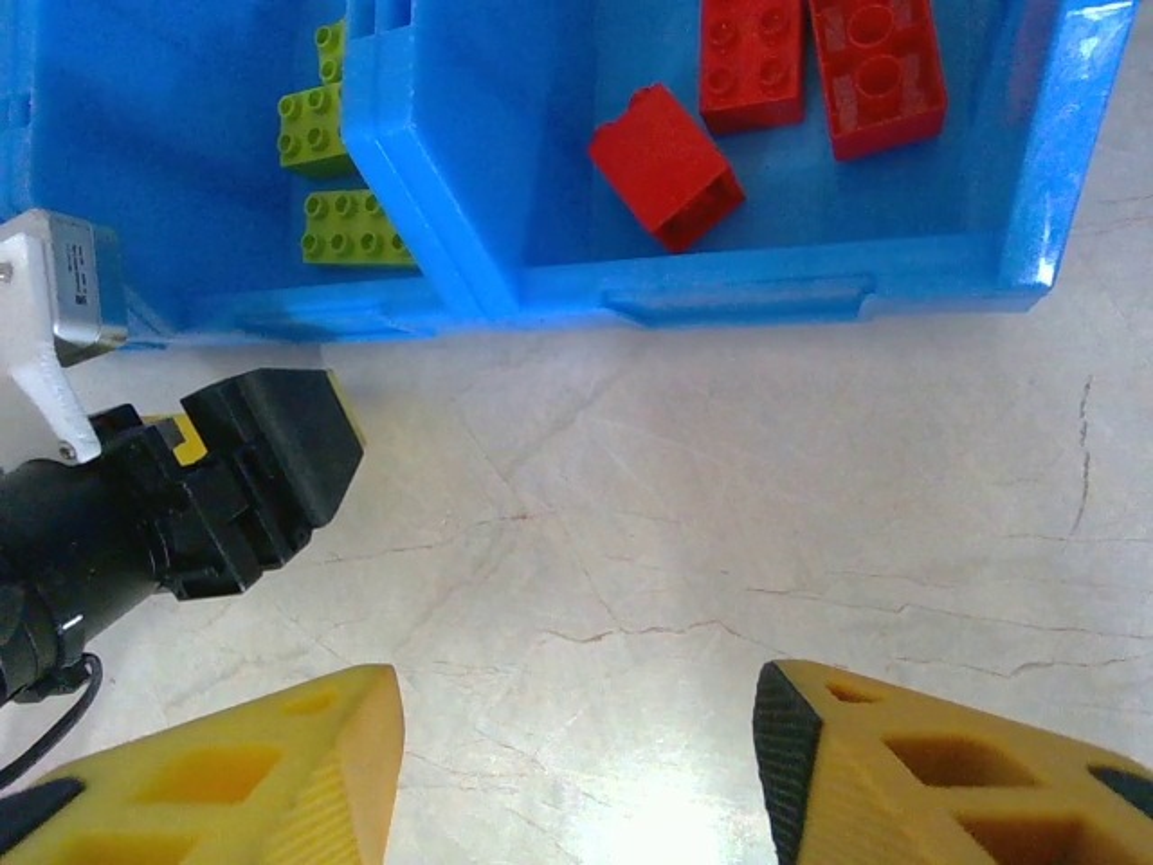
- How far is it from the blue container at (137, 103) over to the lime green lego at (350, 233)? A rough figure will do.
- 0.09 metres.
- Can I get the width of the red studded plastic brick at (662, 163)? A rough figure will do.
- 0.03 metres.
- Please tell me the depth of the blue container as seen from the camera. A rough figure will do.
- 0.26 metres.
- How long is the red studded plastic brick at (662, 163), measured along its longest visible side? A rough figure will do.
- 0.05 metres.
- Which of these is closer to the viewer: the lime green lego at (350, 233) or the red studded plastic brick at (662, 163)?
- The red studded plastic brick.
